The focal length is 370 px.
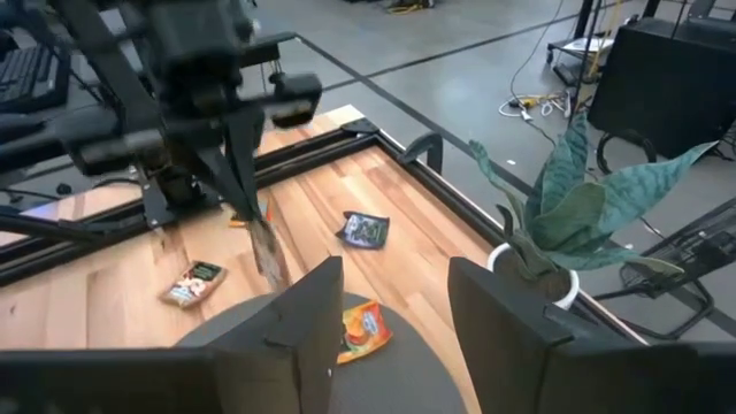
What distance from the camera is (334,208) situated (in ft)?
2.01

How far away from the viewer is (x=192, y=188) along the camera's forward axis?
0.61 meters

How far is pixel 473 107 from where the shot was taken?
2577 mm

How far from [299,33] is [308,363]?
173.28 inches

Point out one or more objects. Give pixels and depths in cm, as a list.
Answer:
- orange sachet (362,328): 44.0 cm

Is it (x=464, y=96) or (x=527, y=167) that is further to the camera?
(x=464, y=96)

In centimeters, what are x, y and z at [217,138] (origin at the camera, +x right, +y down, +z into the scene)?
(-10.7, -5.2, 27.2)

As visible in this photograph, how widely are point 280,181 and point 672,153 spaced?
2163mm

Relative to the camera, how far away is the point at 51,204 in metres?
0.67

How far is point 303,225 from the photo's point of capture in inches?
23.15

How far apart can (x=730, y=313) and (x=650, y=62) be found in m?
1.20

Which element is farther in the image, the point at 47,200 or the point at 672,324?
the point at 672,324

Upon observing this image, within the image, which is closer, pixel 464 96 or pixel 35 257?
pixel 35 257

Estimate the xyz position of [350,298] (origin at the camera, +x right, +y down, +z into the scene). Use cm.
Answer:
(-1.9, 11.4, 47.8)

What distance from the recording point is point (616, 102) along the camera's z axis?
79.60 inches

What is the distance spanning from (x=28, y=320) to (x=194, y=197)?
26.8 centimetres

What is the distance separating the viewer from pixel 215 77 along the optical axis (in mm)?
257

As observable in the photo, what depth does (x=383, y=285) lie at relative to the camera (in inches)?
19.45
